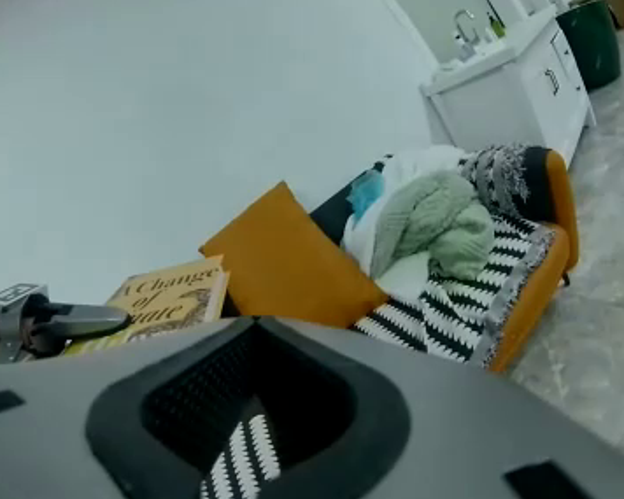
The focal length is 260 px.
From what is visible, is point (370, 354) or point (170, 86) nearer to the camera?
point (370, 354)

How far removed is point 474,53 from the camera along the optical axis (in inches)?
40.81

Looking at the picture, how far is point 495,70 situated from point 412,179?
614 mm

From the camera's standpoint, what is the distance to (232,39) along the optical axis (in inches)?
30.00

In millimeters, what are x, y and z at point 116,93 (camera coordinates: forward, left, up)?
(660, 685, 527)

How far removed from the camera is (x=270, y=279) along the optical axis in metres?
0.78

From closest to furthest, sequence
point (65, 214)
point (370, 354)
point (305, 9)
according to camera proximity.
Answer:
1. point (370, 354)
2. point (65, 214)
3. point (305, 9)

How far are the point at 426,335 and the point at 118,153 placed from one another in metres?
1.06

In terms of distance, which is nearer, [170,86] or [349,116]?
[170,86]

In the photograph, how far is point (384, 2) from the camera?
0.96m

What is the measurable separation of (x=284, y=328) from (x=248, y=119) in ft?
3.04

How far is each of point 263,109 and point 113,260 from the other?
0.79 m

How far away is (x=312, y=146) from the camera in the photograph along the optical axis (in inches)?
37.99

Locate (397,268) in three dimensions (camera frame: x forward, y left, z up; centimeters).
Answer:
(78.3, -24.5, -5.9)

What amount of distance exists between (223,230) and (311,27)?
914 mm

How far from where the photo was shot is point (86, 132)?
65.3cm

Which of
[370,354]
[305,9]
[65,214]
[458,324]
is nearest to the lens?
[370,354]

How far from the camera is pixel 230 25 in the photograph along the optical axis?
0.74 meters

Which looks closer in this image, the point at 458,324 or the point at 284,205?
the point at 458,324

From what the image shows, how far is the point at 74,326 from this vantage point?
0.20 m

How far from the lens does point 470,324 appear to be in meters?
0.57

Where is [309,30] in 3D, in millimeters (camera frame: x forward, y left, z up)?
(860, -25, 891)

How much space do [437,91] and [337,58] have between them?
496 mm
